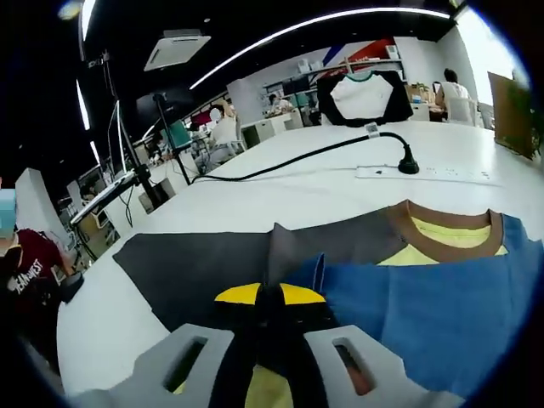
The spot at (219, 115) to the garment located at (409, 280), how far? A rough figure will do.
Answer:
101 inches.
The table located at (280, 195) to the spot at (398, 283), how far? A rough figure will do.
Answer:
8 inches.
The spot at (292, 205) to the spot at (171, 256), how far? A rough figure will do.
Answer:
7 inches.
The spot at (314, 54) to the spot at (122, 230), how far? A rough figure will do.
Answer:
226 inches.
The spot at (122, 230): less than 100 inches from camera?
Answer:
Yes.
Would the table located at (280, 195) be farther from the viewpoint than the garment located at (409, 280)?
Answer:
Yes.
